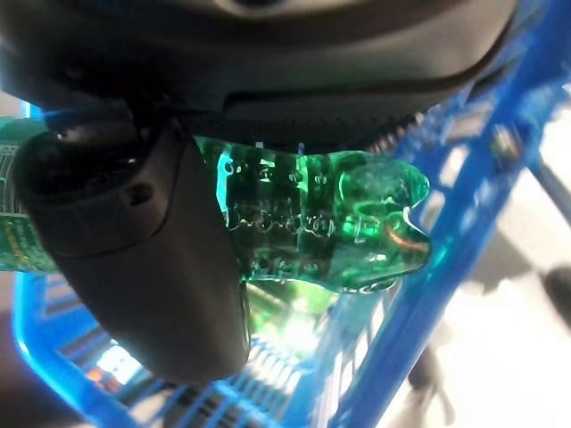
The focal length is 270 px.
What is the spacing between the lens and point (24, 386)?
0.353 metres

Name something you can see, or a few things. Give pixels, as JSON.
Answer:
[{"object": "green plastic bottle", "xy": [321, 224]}]
